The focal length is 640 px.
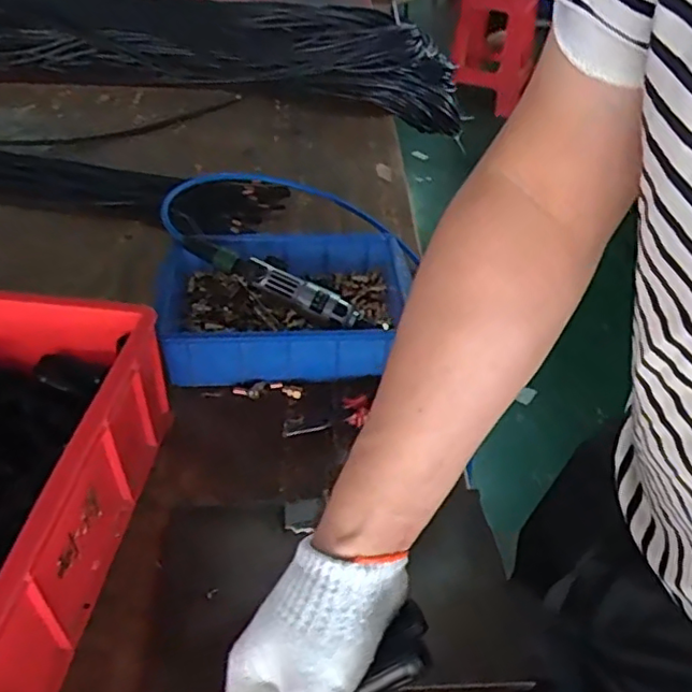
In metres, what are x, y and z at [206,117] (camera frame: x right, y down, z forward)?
(-0.275, -0.451, 1.264)

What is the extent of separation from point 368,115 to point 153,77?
1.455 feet

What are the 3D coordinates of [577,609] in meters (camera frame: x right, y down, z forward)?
(0.201, 0.229, 0.555)

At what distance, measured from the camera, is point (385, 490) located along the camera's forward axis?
35.5cm

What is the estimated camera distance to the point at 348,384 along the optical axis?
0.741 meters

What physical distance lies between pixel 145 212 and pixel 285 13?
2.237 feet

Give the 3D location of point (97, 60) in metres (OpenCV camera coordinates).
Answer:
(-0.499, -0.572, 1.283)

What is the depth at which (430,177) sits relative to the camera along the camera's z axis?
263.9 cm

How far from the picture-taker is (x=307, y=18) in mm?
1373

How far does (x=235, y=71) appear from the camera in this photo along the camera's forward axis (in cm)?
131.6

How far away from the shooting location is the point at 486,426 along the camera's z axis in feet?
1.232

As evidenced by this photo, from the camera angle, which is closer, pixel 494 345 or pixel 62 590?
pixel 494 345

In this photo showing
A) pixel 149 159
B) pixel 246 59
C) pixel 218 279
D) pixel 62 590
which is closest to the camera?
pixel 62 590

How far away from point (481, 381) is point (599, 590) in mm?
263

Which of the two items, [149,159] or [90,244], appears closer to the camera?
[90,244]

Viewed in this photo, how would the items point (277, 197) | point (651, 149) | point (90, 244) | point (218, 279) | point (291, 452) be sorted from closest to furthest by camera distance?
point (651, 149)
point (291, 452)
point (218, 279)
point (90, 244)
point (277, 197)

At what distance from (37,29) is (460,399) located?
1.269 metres

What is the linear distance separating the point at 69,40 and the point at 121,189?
487mm

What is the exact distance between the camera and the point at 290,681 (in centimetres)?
33.0

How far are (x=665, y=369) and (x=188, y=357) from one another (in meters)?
0.499

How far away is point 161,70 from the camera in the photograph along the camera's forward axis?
128.7 cm

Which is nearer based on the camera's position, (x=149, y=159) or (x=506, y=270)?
(x=506, y=270)

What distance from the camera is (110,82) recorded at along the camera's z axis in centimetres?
129.3
